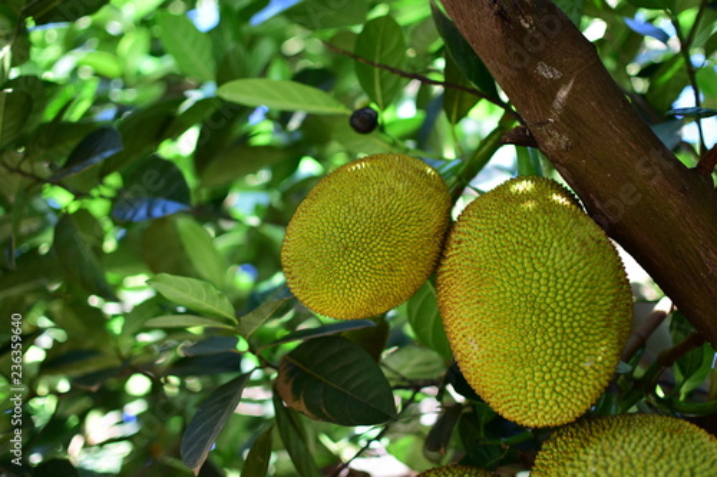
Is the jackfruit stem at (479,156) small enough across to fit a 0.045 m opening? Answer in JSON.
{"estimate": true}

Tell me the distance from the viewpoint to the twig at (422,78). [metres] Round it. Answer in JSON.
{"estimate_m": 1.3}

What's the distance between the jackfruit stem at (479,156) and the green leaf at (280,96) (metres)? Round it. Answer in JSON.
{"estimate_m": 0.3}

